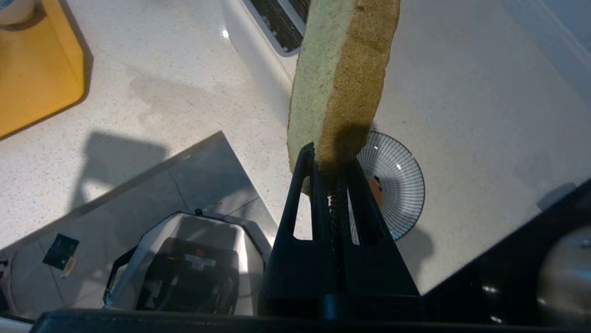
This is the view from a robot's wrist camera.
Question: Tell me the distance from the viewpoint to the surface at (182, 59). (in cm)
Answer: 50.9

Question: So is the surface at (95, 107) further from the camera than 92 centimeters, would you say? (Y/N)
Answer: N

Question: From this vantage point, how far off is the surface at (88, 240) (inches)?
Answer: 49.2

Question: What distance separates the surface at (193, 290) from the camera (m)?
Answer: 1.067

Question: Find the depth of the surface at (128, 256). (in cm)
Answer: 116.9

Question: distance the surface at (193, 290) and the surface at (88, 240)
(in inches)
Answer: 21.9

